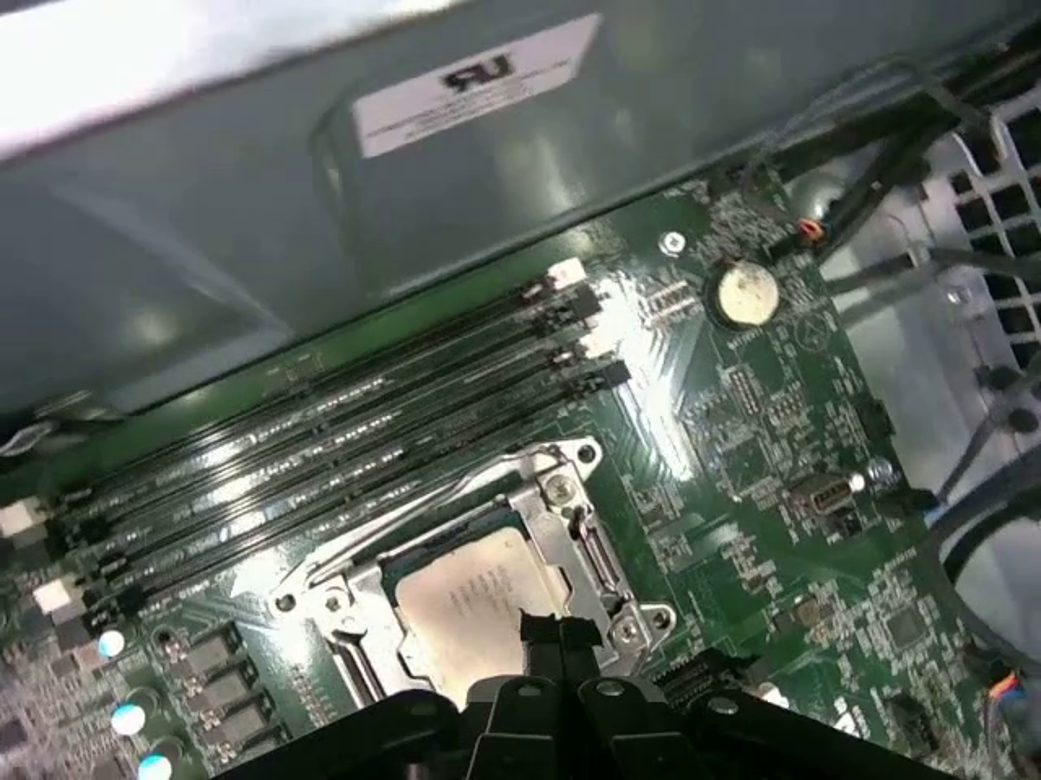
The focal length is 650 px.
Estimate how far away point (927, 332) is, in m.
0.232
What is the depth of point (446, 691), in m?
0.179
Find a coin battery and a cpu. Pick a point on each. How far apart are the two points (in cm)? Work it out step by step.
Coin battery: at (747, 291), depth ≈ 19.8 cm
Cpu: at (545, 626), depth ≈ 15.2 cm
Gap in the image plane ≈ 10.8 cm
Depth gap = 19.8 − 15.2 = 4.6 cm
Distance = √(gap in the image plane² + depth gap²) = √(10.8² + 4.6²) = 11.7 cm
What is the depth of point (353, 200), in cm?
9.6
